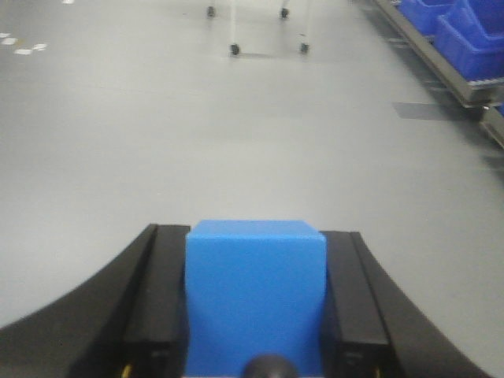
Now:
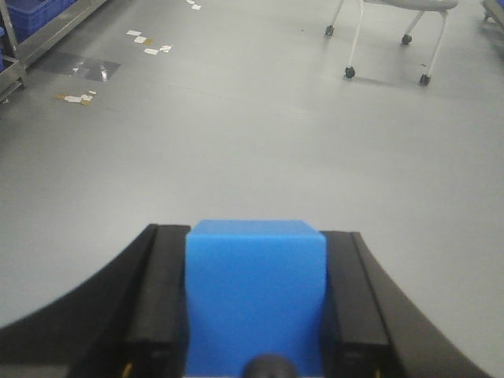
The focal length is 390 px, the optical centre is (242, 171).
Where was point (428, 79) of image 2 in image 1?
[307, 46]
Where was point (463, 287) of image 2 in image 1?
[356, 221]
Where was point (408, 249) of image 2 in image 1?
[308, 199]
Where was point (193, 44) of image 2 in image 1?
[73, 39]
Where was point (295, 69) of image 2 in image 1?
[184, 52]
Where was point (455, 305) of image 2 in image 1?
hidden
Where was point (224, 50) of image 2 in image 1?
[107, 41]
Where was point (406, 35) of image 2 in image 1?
[283, 8]
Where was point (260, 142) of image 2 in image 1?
[160, 127]
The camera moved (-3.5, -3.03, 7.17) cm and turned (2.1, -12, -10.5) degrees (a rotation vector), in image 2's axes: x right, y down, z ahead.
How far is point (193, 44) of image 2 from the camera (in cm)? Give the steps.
Match in image 1: (73, 39)
Lens distortion: small
Without the rotation = (73, 39) rotated by (-2.1, 12, 10.5) degrees = (187, 42)
Disparity in x = 187 - 193 = -6 px, too small to triangulate
Estimated depth ≈ 213.3 cm
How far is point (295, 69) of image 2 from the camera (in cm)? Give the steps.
Match in image 1: (184, 52)
Lens distortion: small
Without the rotation = (184, 52) rotated by (-2.1, 12, 10.5) degrees = (287, 67)
Disparity in x = 287 - 295 = -8 px, too small to triangulate
Estimated depth ≈ 205.9 cm
